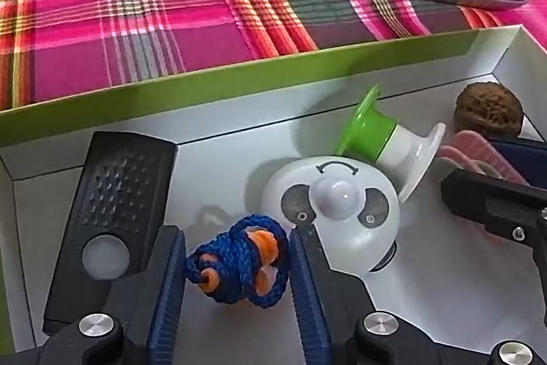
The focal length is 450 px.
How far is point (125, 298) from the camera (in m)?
0.087
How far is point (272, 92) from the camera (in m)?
0.159
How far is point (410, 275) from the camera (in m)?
0.141
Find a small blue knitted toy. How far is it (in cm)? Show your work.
Pixel: (234, 268)
Edge pixels: (236, 223), (236, 302)
Apparent size = 302 − 223 = 79 px
Actual size ≈ 2.1 cm
Depth = focal length × actual size / apparent size = 450 × 2.1 / 79 = 12.0 cm
